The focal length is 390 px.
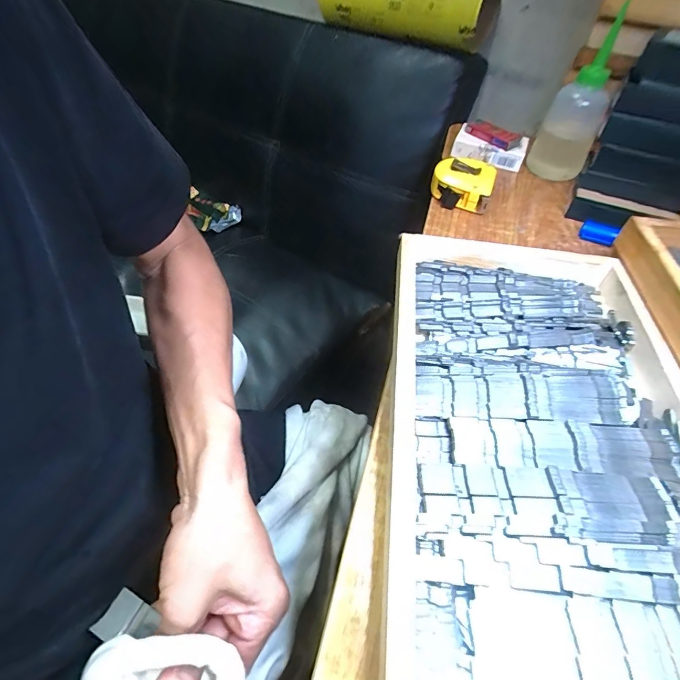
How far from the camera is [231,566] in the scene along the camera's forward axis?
0.236 metres

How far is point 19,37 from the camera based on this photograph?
195mm

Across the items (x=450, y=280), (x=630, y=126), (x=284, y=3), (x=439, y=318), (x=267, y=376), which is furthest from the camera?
(x=284, y=3)

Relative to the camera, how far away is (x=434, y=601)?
7.59 inches

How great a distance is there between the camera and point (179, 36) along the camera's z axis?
1101mm

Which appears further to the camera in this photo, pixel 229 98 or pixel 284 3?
pixel 229 98

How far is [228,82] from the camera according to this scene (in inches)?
40.41

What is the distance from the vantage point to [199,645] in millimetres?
232

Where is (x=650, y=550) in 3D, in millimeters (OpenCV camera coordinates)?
(165, 112, 207)

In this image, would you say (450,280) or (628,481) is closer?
(628,481)

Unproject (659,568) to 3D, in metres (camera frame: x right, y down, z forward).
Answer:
(0.168, 0.120, 0.204)

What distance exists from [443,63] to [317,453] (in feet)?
2.223

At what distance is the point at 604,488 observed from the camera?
0.739 feet

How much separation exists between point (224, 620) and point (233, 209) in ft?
3.107

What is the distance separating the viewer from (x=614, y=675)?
0.177 meters

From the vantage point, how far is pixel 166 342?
320mm

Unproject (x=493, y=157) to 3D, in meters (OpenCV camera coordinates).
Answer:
(0.197, -0.235, 0.501)

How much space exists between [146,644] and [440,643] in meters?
0.176

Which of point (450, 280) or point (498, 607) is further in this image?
point (450, 280)

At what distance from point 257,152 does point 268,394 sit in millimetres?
669

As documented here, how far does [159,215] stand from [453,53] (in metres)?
0.635

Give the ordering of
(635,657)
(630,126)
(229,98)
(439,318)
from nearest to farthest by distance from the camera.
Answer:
(635,657)
(439,318)
(630,126)
(229,98)

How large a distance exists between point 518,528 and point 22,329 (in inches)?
11.47
